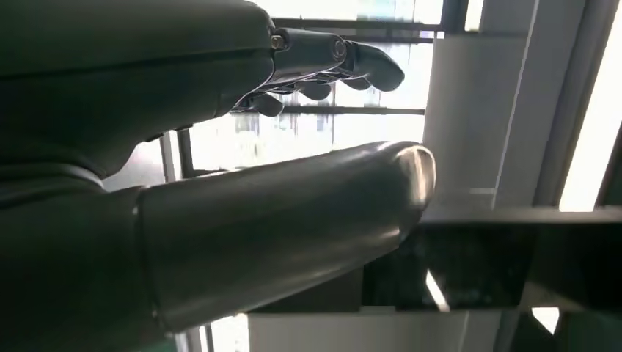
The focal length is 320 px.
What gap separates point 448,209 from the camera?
0.390m
